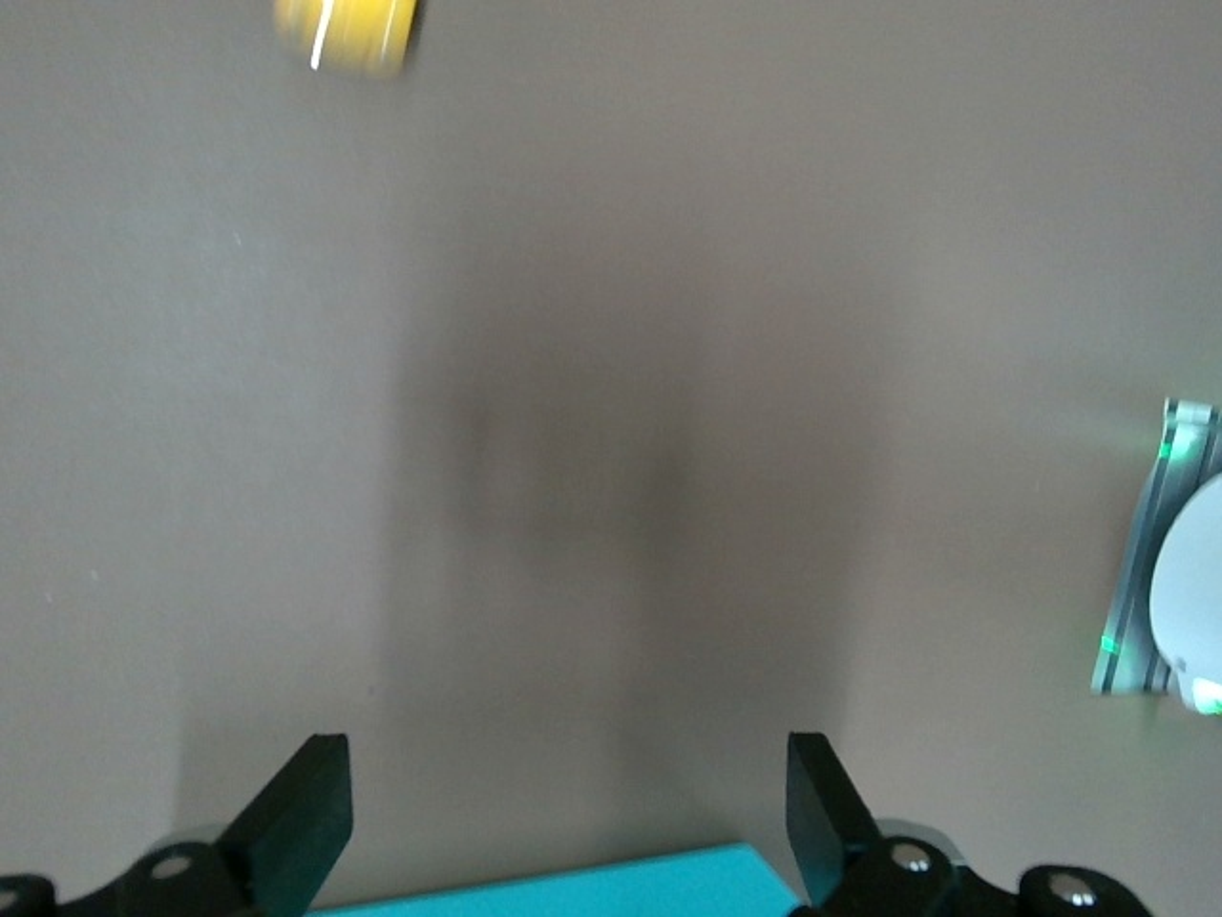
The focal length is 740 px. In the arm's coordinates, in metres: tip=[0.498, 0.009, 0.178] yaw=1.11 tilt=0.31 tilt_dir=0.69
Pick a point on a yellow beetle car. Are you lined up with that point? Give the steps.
Yellow beetle car: at (363, 37)
Where the gripper would land: (482, 523)
Gap right in the picture ≈ -0.035 m
Gap up in the picture ≈ 0.201 m
Picture right, in the arm's axes = (cos(yaw), sin(yaw)) = (cos(1.11), sin(1.11)) = (0.445, 0.896)
Picture up, in the arm's axes = (-sin(yaw), cos(yaw)) = (-0.896, 0.445)
Move = gap right × picture right + gap up × picture up = -0.035 × (0.445, 0.896) + 0.201 × (-0.896, 0.445) = (-0.196, 0.058) m
Goal = tip + move = (0.498, 0.009) + (-0.196, 0.058) = (0.302, 0.067) m
Distance to move = √((-0.196)² + 0.058²) = 0.204 m
Lined up (within 0.02 m)? 0.204 ≥ 0.02, so no
